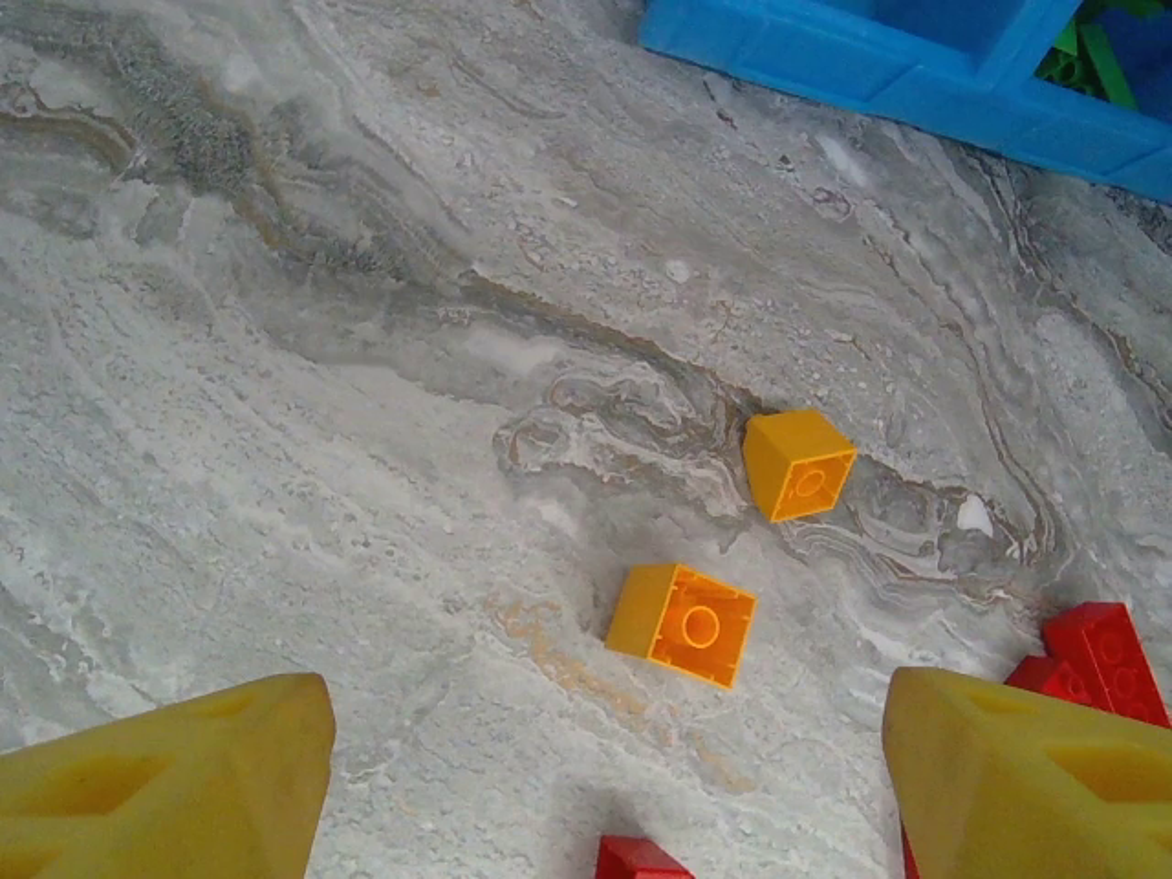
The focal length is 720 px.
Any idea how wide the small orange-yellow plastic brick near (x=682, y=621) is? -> 31mm
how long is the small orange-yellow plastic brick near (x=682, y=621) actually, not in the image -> 45mm
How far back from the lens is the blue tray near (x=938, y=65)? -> 295mm
